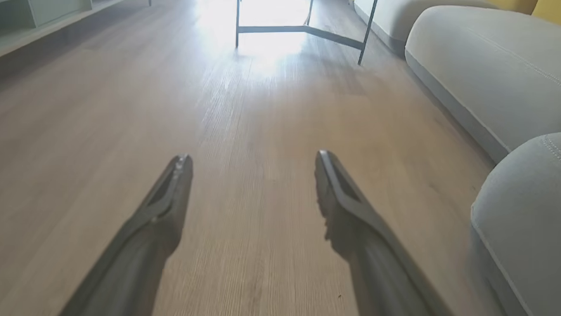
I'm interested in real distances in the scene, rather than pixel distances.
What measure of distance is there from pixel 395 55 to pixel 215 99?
3.732ft

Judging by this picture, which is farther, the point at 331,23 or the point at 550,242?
the point at 331,23

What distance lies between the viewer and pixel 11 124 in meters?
0.97

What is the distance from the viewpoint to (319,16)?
2337mm

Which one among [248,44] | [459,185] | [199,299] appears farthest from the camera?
[248,44]

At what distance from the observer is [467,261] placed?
2.425 feet

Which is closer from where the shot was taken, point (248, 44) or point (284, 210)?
point (284, 210)

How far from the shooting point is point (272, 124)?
3.608 feet

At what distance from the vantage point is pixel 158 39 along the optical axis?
168.8cm

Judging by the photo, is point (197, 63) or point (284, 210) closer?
point (284, 210)

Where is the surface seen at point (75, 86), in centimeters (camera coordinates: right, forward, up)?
(-84.4, 119.1, 29.0)

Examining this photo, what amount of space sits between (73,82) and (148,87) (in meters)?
0.33

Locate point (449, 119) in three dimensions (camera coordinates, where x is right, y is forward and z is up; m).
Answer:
(0.655, 1.235, 0.153)

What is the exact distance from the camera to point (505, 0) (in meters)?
1.61

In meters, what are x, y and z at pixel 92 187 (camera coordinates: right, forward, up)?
(-0.495, 0.798, -0.078)

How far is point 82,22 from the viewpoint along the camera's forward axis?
1.82 meters

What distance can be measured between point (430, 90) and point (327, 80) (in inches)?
17.35

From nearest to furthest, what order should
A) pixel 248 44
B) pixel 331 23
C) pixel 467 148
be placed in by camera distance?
pixel 467 148
pixel 248 44
pixel 331 23

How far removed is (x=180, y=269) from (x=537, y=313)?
2.037 ft

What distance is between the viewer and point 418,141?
1.10m

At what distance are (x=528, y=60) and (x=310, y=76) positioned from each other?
81.1 cm

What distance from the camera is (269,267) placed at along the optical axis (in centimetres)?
68.1

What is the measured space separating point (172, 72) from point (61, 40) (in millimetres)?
769
